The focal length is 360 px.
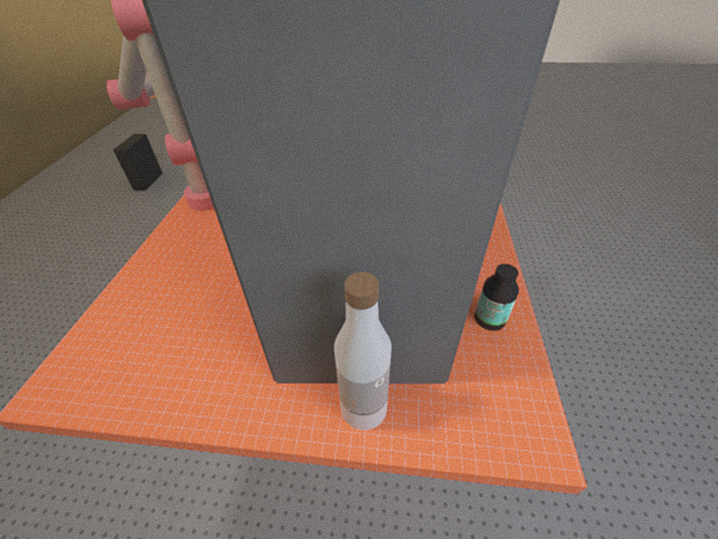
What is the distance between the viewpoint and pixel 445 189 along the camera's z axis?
291mm

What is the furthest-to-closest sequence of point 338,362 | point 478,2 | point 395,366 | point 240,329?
1. point 240,329
2. point 395,366
3. point 338,362
4. point 478,2

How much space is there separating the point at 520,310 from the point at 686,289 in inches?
64.75

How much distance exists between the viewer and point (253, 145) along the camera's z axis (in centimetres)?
26.8

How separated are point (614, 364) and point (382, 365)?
1434mm

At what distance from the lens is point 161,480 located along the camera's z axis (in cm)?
113.5

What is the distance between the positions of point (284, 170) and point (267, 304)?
6.42 inches

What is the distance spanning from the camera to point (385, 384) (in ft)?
1.326

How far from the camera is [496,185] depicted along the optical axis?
0.944 feet

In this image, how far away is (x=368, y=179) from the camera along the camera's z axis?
0.285m

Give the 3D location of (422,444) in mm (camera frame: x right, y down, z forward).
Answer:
(77, 212, 443)

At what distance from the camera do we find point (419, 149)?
26.8 cm

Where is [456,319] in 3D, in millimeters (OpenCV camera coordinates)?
(108, 55, 403)

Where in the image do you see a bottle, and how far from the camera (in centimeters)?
(497, 298), 51.5 centimeters

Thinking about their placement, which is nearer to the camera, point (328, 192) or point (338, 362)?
point (328, 192)

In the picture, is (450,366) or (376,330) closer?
(376,330)

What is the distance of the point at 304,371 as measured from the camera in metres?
0.482

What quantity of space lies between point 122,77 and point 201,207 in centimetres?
30.5
